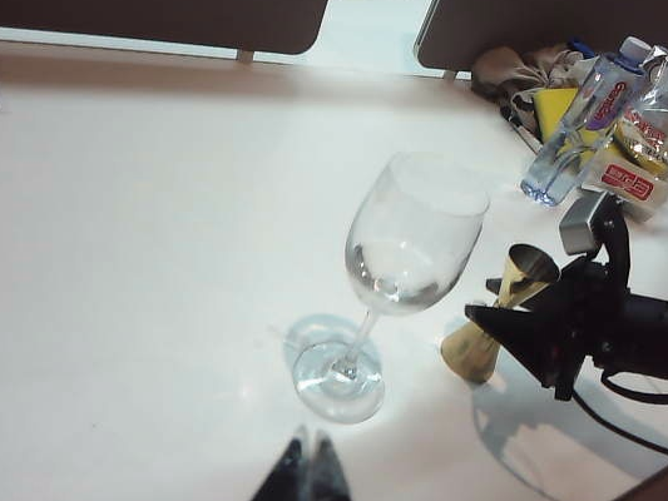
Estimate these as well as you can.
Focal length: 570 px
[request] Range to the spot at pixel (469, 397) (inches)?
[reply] 19.0 inches.
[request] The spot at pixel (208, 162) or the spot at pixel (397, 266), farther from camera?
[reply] The spot at pixel (208, 162).
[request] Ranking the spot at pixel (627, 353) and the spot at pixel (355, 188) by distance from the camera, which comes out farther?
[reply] The spot at pixel (355, 188).
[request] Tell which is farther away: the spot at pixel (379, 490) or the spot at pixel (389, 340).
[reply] The spot at pixel (389, 340).
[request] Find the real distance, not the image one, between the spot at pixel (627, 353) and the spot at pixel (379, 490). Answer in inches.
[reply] 7.8 inches.
